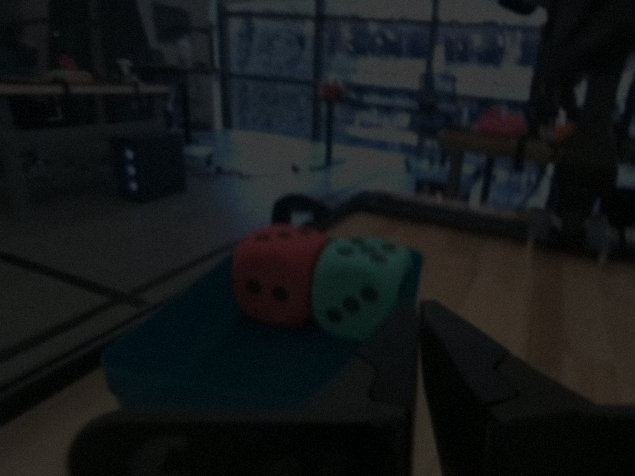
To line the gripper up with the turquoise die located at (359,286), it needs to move 3.2 cm to the left.
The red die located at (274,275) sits 39.6 cm from the camera.
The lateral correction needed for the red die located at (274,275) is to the left.
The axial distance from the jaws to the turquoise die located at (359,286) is 25.0 cm.
